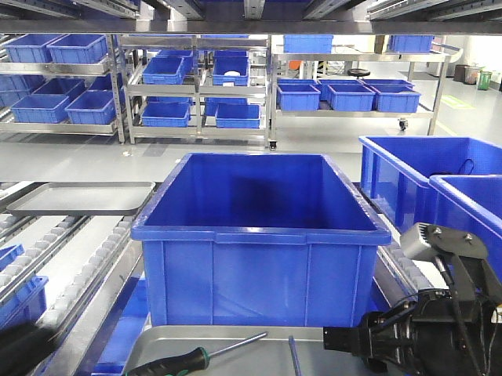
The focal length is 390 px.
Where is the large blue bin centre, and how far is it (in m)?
(230, 239), 0.510 m
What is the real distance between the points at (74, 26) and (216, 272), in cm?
81.5
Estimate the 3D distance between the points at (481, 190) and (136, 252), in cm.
68.4
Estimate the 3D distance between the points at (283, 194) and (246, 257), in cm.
45.0
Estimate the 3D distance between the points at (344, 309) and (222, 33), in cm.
76.3
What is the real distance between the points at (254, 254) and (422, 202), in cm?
43.1
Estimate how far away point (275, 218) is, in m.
0.985
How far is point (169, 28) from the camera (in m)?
1.011
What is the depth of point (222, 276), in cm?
54.9
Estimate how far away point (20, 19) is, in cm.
100.1
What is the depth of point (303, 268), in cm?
54.4
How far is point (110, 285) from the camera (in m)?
0.660
